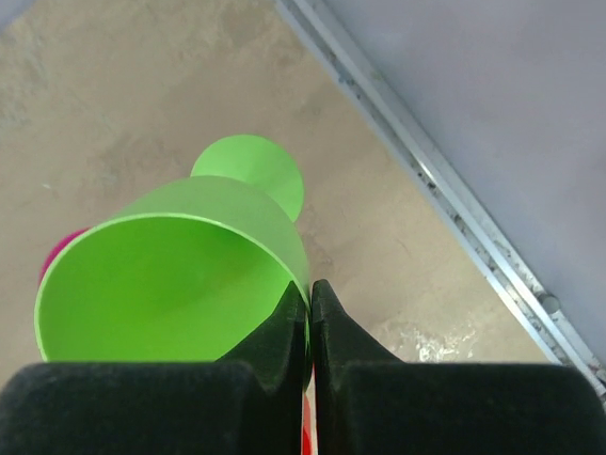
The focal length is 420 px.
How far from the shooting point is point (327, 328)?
0.098m

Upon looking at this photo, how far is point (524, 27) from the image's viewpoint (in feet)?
0.648

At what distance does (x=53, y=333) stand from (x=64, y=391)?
0.350 ft

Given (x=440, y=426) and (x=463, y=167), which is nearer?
(x=440, y=426)

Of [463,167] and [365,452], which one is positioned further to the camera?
[463,167]

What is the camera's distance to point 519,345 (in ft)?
1.303

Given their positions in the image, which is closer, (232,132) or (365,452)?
(365,452)

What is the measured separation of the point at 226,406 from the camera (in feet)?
0.108

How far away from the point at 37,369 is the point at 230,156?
24.7 centimetres

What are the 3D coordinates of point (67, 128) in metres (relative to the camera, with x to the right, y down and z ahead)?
(-0.233, -0.098, 0.421)

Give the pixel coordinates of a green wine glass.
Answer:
[169, 271]

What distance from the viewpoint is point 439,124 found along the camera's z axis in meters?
0.369

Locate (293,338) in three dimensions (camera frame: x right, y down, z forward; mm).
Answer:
(-2, 25, 93)

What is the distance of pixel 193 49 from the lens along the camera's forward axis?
0.409 meters

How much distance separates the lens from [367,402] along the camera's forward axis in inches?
1.31

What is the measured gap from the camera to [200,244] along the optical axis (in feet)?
0.595

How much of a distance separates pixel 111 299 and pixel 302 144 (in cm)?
28.6

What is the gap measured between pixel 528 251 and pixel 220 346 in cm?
32.4
